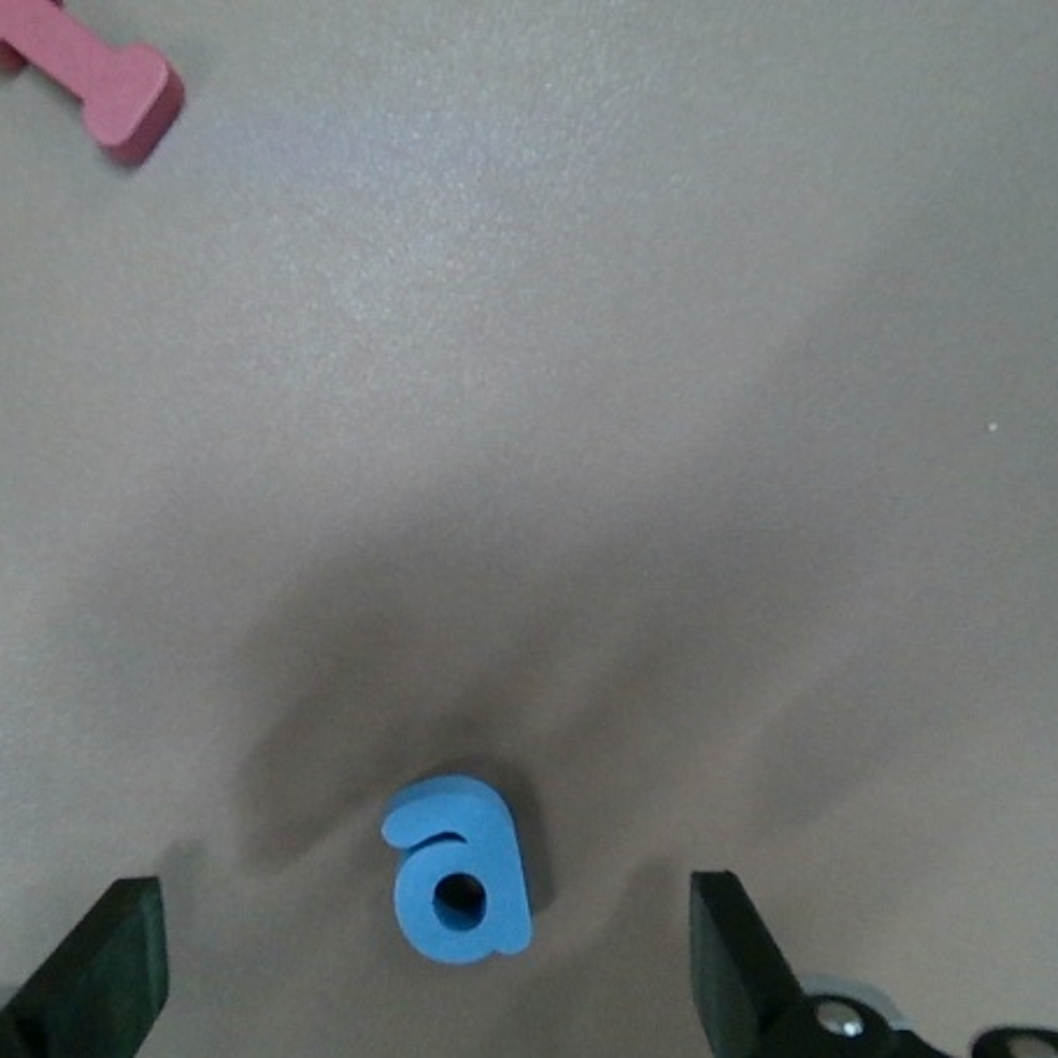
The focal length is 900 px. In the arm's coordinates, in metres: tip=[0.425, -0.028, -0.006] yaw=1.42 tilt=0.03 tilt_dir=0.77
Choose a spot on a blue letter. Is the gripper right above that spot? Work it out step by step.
Blue letter: pixel (463, 873)
Where the gripper would land: (429, 889)
Error right in the picture ≈ 0.006 m
Error up in the picture ≈ 0.001 m
Picture right, in the arm's axes = (cos(yaw), sin(yaw)) = (cos(1.42), sin(1.42)) = (0.150, 0.989)
Picture up, in the arm's axes = (-sin(yaw), cos(yaw)) = (-0.989, 0.150)
Move = error right × picture right + error up × picture up = 0.006 × (0.150, 0.989) + 0.001 × (-0.989, 0.150) = (0.000, 0.006) m
Goal = tip + move = (0.425, -0.028) + (0.000, 0.006) = (0.425, -0.022) m
Distance to move = √(0.000² + 0.006²) = 0.006 m
Lined up (within 0.02 m)? 0.006 < 0.02, so yes
